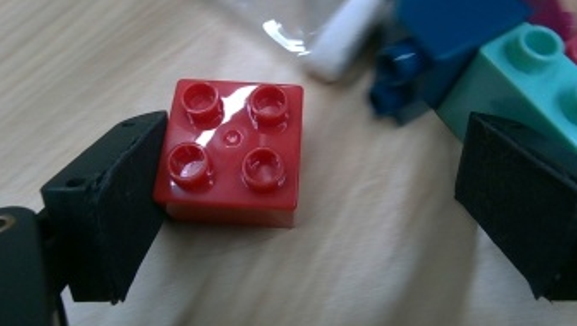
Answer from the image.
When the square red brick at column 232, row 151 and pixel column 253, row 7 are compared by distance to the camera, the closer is the square red brick at column 232, row 151.
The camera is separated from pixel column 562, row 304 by 9.0 centimetres.
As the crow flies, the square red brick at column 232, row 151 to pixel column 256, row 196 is 1.2 centimetres.
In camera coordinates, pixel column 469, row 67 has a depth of 9.2 centimetres.
